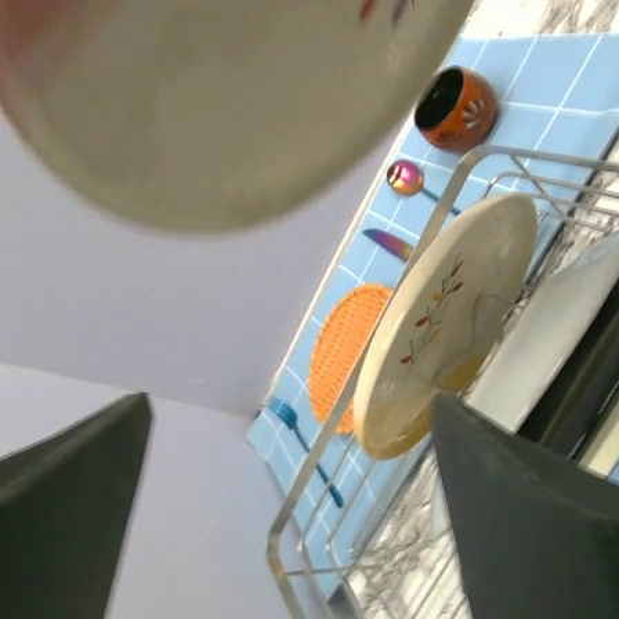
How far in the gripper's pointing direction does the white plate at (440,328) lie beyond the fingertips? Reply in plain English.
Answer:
Close to 150 millimetres.
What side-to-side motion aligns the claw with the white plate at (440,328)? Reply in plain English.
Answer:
Approximately 89 millimetres right.
